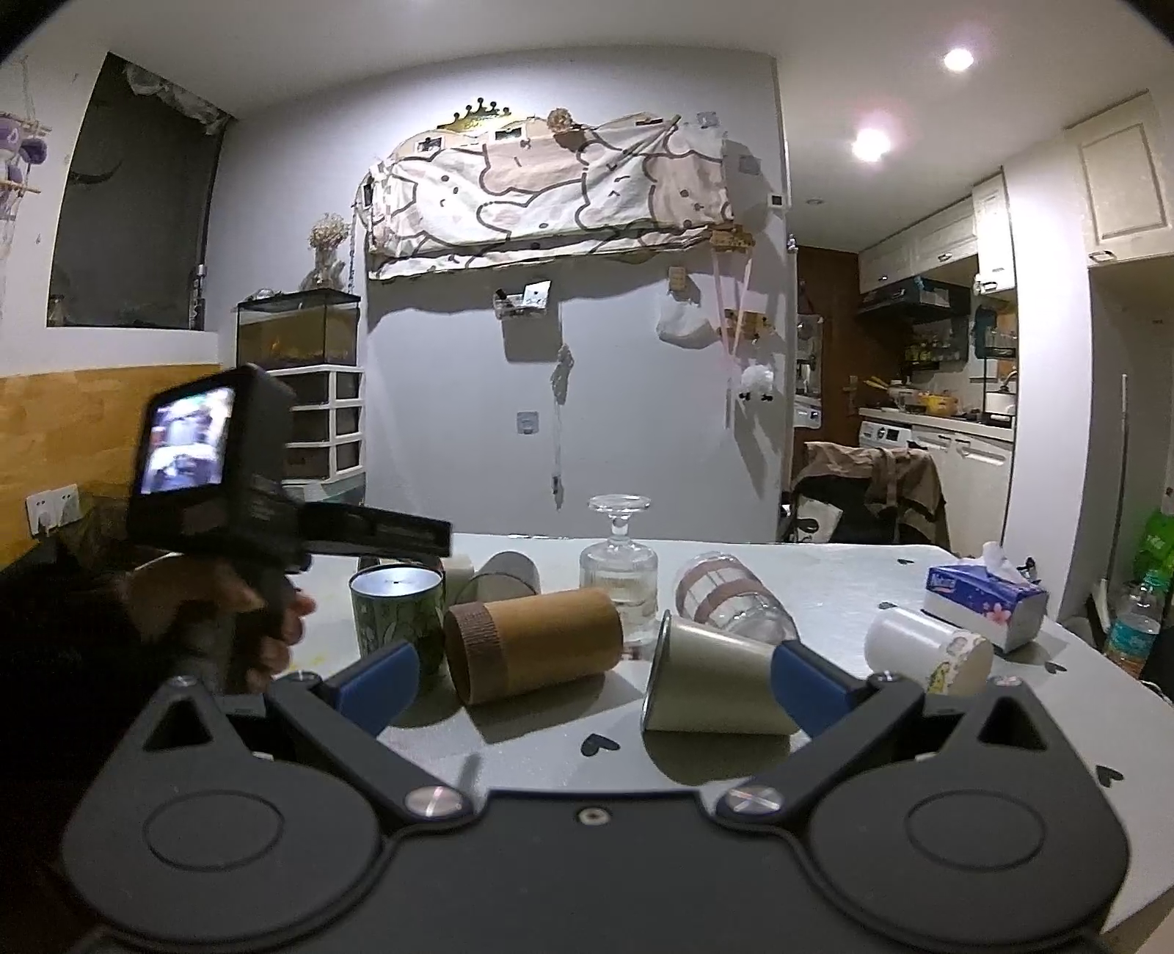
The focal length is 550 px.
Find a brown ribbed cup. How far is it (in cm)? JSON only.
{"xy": [511, 647], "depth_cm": 35.4}
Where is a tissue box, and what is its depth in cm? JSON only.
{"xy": [1004, 610], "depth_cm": 39.1}
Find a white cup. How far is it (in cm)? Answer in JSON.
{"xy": [947, 660], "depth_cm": 31.4}
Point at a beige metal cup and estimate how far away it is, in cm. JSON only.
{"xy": [711, 677], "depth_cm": 30.7}
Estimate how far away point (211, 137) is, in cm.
114.5
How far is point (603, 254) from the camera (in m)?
1.23
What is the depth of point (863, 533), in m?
1.29
